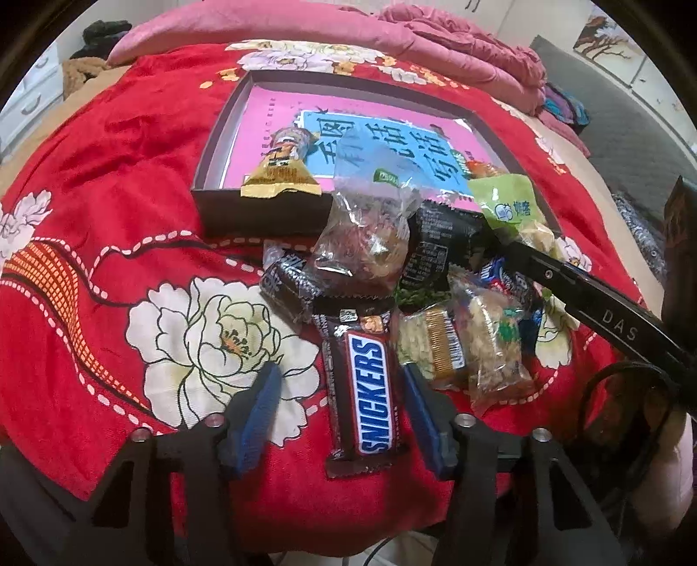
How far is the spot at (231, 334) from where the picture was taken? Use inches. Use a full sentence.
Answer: The depth of the spot at (231, 334) is 4.7 in.
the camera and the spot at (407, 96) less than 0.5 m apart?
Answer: Yes
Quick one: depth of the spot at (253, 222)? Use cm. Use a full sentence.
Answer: The depth of the spot at (253, 222) is 14.1 cm.
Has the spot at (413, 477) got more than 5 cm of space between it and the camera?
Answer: Yes
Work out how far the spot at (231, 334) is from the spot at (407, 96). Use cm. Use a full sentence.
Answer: The Euclidean distance from the spot at (231, 334) to the spot at (407, 96) measures 34.0 cm.
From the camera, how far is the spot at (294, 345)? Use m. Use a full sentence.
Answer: Measured from the camera, the spot at (294, 345) is 0.126 m away.
